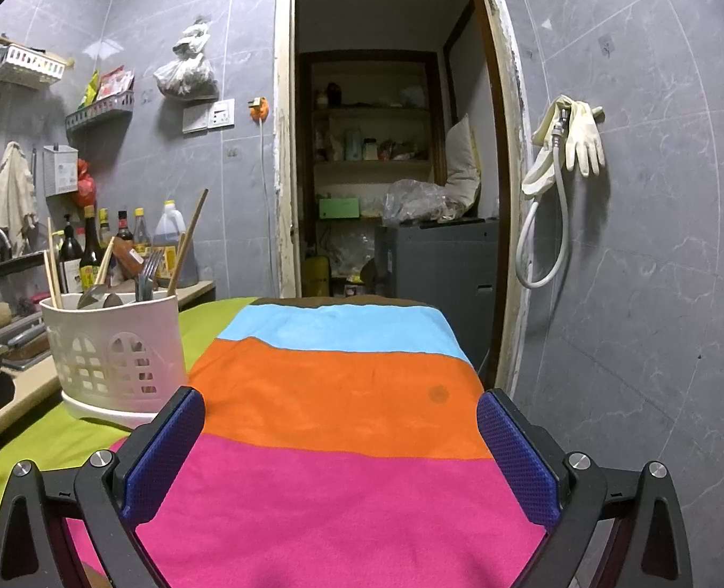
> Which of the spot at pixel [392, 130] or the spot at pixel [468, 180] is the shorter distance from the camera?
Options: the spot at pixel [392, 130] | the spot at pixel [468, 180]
the spot at pixel [468, 180]
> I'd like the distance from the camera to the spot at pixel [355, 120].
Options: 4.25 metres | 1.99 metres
1.99 metres
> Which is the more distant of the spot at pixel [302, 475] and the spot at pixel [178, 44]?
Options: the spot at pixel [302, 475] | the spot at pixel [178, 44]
the spot at pixel [178, 44]
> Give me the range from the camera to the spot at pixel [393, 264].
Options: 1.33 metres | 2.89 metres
1.33 metres
